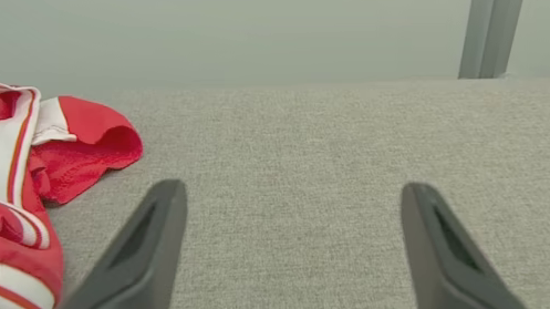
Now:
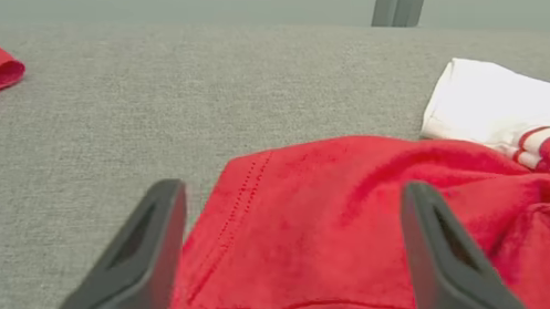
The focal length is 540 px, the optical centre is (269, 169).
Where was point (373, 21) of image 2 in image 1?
[460, 71]
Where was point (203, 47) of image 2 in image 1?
[316, 107]
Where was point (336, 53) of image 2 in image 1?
[442, 108]
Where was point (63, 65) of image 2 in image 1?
[196, 129]
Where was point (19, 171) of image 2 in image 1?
hidden
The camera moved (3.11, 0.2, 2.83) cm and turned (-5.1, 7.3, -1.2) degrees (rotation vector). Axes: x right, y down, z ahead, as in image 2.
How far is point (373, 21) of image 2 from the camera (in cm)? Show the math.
Same point in image 1: (460, 71)
Lens distortion: small
Without the rotation = (460, 71) rotated by (5.1, -7.3, 1.2) degrees = (391, 28)
Parallax in x = 391 − 373 = 18 px
Pixels from centre = 391 − 269 = 122 px
Depth = (focal length × move right − pixels from centre × move ahead) / parallax = (540 × 3.11 − 122 × 2.83) / 18 = (1679.4 − 345.26) / 18 = 1334.14 / 18 = 74.1 cm
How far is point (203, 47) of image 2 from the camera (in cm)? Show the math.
Same point in image 1: (316, 107)
Lens distortion: small
Without the rotation = (316, 107) rotated by (5.1, -7.3, 1.2) degrees = (249, 58)
Parallax in x = 249 − 203 = 46 px
Pixels from centre = 249 − 269 = -20 px
Depth = (focal length × move right − pixels from centre × move ahead) / parallax = (540 × 3.11 − (-20) × 2.83) / 46 = (1679.4 − (-56.6)) / 46 = 1736 / 46 = 37.7 cm
